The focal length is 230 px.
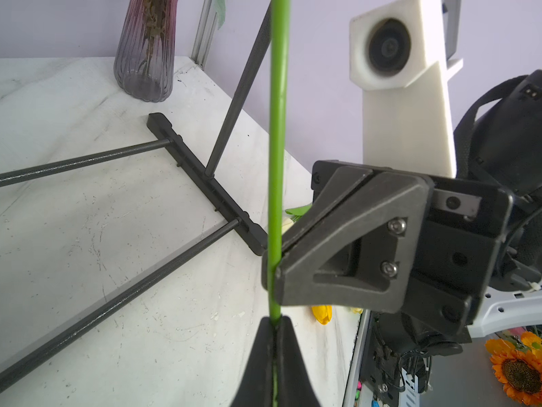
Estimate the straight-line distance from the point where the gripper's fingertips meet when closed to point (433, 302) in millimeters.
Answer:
79

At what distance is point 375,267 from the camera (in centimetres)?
11.4

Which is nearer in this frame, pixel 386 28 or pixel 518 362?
pixel 386 28

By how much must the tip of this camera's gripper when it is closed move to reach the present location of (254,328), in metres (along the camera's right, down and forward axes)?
(-0.026, 0.114, 0.226)

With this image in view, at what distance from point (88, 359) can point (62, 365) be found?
0.019 m

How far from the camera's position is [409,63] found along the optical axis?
96 mm

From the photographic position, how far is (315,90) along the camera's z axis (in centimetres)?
58.4

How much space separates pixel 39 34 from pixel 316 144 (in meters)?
0.593

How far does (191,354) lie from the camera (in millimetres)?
271

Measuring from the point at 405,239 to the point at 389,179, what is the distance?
0.027 meters

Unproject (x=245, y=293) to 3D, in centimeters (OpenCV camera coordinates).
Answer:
(-3.8, 12.6, 34.4)

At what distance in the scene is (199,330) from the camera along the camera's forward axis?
289 millimetres

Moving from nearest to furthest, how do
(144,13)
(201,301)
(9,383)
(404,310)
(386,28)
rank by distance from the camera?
(386,28) < (404,310) < (9,383) < (201,301) < (144,13)

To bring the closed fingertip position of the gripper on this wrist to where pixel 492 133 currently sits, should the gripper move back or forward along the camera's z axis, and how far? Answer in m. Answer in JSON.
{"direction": "forward", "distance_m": 0.049}

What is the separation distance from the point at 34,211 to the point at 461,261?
406 millimetres

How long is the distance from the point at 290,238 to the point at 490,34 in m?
0.579

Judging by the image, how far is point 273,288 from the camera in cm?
8.5

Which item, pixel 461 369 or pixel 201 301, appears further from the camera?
pixel 461 369

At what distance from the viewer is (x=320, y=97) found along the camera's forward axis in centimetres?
58.7

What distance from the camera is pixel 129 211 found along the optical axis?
1.078 feet

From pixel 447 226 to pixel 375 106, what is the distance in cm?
6.9

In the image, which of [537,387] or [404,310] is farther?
[537,387]

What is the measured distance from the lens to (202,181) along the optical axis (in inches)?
15.95

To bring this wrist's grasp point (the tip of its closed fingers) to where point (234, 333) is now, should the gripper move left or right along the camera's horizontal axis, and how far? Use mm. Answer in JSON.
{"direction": "left", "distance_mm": 51}

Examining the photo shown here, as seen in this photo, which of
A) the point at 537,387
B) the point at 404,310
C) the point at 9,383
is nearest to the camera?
the point at 404,310

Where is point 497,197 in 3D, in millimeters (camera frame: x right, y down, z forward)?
(101, -3, 99)

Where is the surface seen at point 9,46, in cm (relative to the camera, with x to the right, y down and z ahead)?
(-42.8, -24.0, 38.2)
